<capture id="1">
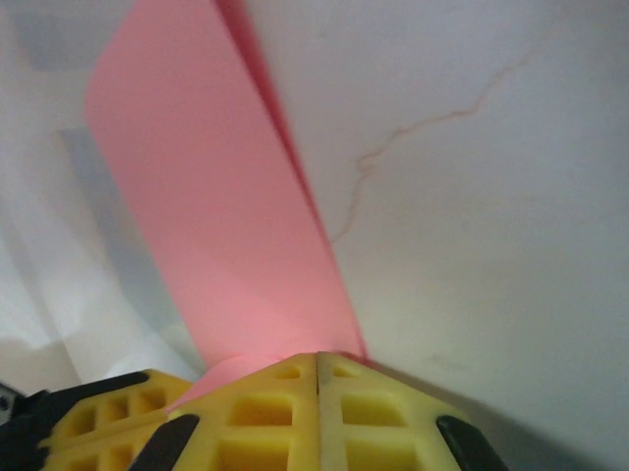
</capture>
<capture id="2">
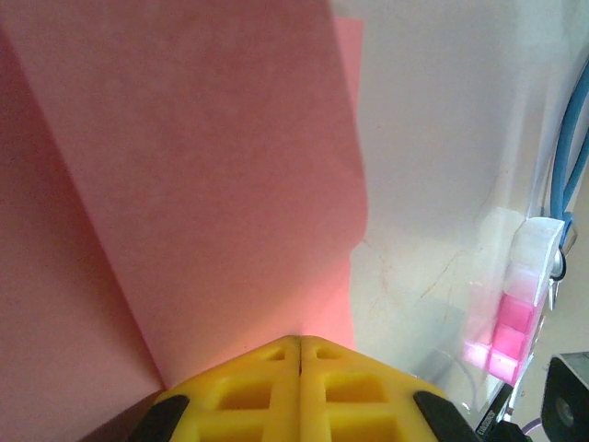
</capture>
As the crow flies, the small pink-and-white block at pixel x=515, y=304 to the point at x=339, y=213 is 252 millimeters.
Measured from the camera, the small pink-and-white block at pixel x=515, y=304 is 278 millimeters away.
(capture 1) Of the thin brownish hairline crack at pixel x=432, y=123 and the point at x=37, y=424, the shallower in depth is the thin brownish hairline crack at pixel x=432, y=123.
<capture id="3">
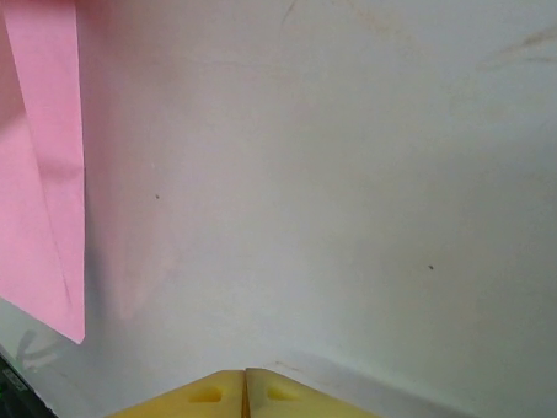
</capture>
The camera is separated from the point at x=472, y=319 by 82 millimeters.
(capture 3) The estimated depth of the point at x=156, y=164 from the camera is 135 millimeters.
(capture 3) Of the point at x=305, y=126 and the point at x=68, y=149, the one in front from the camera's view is the point at x=305, y=126.
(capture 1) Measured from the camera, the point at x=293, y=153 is 83 millimeters away.
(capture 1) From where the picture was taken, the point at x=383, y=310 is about 79 millimeters away.
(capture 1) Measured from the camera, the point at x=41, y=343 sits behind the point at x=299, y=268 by 538 millimeters.
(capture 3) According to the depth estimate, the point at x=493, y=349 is 81 millimeters from the camera.
